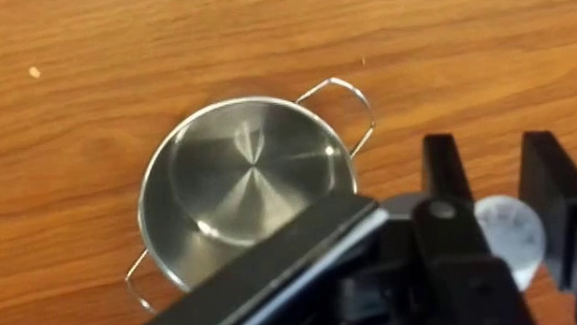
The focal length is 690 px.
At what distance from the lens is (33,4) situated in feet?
1.118

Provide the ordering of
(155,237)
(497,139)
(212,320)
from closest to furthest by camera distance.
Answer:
(212,320)
(155,237)
(497,139)

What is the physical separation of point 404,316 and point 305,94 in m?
0.239

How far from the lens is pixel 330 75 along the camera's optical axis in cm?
35.5

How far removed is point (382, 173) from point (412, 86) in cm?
5.0

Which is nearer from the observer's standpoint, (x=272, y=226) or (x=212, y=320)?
(x=212, y=320)

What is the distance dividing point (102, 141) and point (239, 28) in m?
0.088

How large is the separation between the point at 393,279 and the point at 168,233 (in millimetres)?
238

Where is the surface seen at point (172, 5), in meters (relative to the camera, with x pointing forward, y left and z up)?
(0.343, 0.057, 0.078)

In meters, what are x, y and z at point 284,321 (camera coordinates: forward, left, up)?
(0.106, 0.000, -0.024)

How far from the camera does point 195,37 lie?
0.348m

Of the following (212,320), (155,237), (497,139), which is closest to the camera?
(212,320)

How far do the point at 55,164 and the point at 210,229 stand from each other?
0.273 ft

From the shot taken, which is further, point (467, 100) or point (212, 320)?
point (467, 100)

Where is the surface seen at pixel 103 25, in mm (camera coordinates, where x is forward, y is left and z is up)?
(344, 89, 67)

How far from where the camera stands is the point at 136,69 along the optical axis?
1.149ft

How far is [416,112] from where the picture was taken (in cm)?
36.1

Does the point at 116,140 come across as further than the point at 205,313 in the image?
Yes

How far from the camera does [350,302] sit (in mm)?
120

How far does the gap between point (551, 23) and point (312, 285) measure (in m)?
0.292

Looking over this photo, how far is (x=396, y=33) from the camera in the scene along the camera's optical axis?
0.351 meters

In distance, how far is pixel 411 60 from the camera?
0.355 meters

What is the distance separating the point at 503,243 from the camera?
5.71 inches
